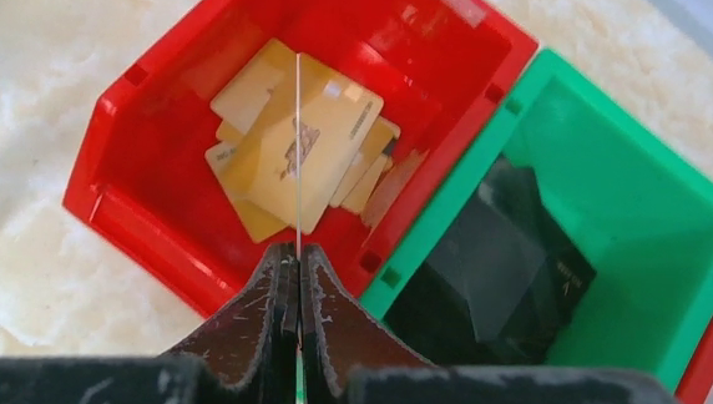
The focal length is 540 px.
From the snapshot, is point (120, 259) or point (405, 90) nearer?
point (120, 259)

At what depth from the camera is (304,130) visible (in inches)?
11.04

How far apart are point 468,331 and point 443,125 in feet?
0.346

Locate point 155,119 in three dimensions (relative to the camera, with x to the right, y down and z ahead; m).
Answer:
(-0.086, -0.035, 0.223)

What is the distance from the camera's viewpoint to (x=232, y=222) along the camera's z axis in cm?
26.7

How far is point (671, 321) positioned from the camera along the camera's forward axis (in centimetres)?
23.7

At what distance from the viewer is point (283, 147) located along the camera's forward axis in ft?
0.905

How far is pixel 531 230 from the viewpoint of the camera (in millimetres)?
297

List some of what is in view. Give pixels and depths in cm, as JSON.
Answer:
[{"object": "green bin", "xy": [645, 230], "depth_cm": 28.0}]

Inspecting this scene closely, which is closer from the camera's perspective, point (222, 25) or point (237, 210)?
point (222, 25)

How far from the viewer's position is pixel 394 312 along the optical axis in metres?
0.273

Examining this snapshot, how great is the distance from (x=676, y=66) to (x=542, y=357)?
20.9 centimetres

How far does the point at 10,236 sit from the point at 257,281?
0.646ft

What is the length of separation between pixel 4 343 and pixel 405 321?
190 mm

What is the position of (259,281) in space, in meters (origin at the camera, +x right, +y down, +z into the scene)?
(-0.020, 0.016, 0.111)

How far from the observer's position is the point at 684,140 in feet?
1.137

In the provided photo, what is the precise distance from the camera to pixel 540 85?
0.762ft

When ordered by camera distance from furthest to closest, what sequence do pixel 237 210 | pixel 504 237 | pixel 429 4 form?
pixel 504 237
pixel 237 210
pixel 429 4
